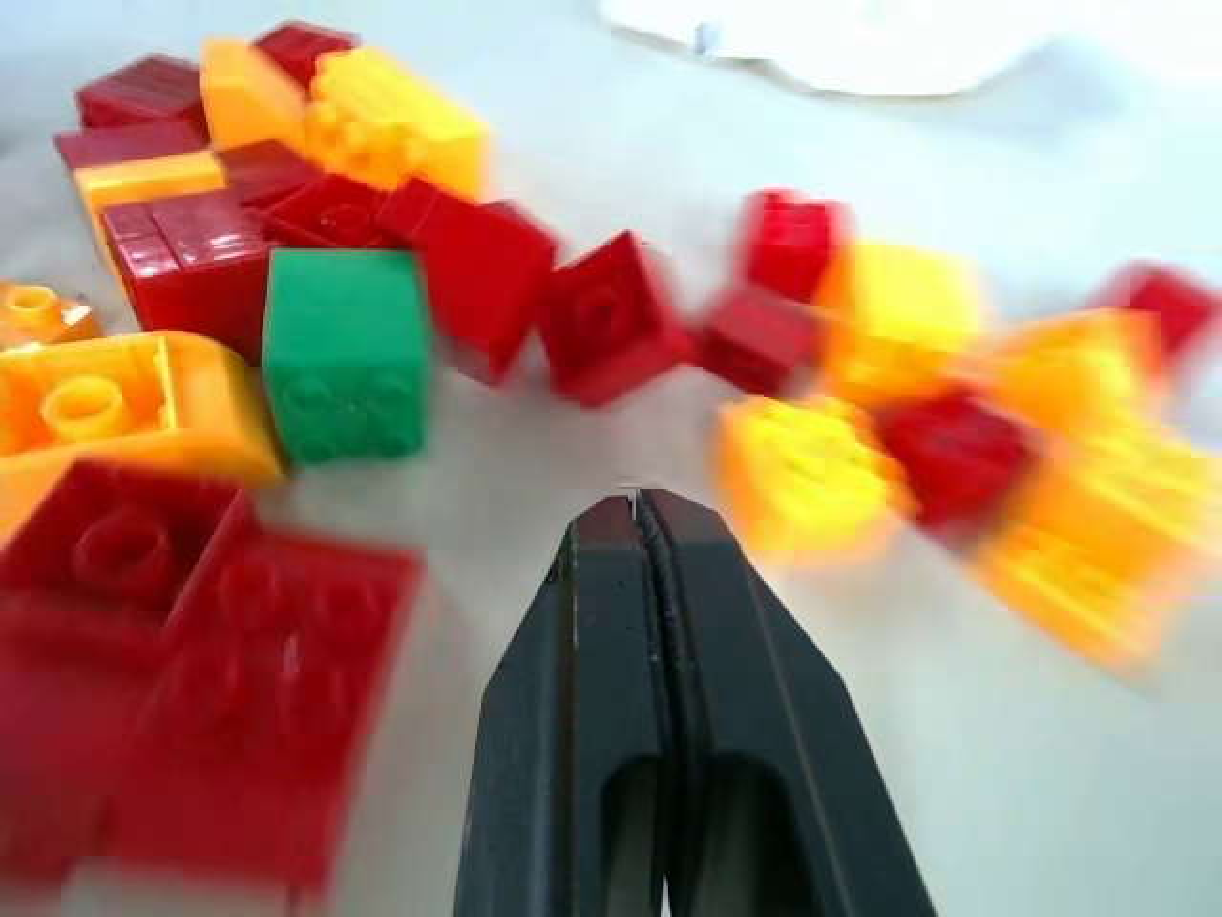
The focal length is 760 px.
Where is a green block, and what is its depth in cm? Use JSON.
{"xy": [346, 325], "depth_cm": 15.7}
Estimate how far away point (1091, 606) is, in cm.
16.4
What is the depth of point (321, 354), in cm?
15.0
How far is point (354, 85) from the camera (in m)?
0.224
